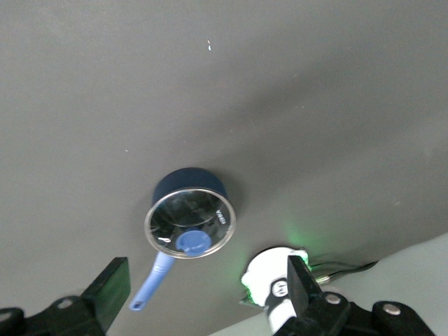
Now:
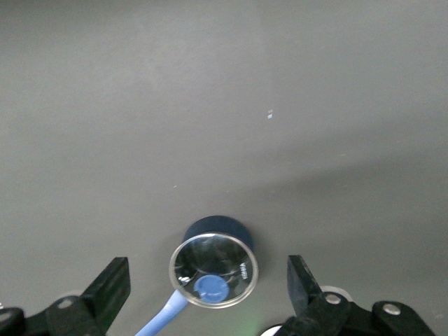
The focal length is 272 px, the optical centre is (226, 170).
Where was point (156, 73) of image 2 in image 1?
[57, 20]
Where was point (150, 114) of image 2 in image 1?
[68, 75]
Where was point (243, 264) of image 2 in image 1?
[218, 211]
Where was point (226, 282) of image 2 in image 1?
[206, 233]
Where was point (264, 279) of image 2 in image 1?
[243, 216]
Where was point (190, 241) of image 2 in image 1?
[159, 204]
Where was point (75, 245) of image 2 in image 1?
[38, 238]
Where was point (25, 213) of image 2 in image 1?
out of view
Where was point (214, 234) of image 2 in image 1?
[182, 191]
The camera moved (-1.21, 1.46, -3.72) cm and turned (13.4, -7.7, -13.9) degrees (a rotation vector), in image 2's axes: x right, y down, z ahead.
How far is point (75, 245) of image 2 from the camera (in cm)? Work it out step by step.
In image 1: (38, 238)
Lens distortion: small
Corrected for the turn = (38, 238) rotated by (-13.4, 7.7, 13.9) degrees = (60, 257)
Parallax in x = 60 - 75 = -15 px
Pixels from centre = 60 - 226 = -166 px
Depth = (focal length × move right - pixels from centre × move ahead) / parallax = (272 × (-1.21) - (-166) × (-3.72)) / (-15) = (-329.12 - 617.52) / (-15) = -946.64 / (-15) = 63.1 cm
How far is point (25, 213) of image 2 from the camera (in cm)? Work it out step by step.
In image 1: out of view, so can't triangulate
Estimated depth ≈ 60.2 cm
